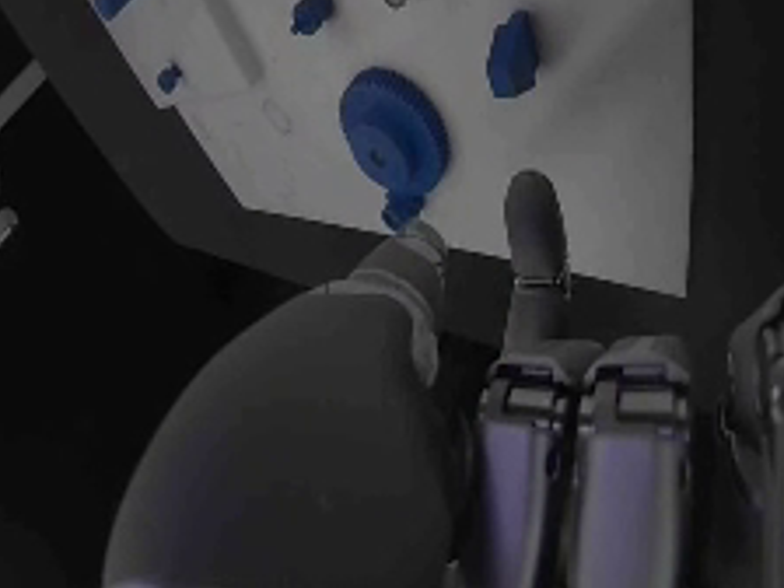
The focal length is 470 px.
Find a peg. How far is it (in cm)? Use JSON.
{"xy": [512, 61], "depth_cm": 15.2}
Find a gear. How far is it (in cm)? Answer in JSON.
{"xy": [393, 124], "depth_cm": 21.8}
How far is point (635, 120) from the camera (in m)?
0.168
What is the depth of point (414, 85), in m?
0.211
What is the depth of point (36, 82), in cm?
97.9
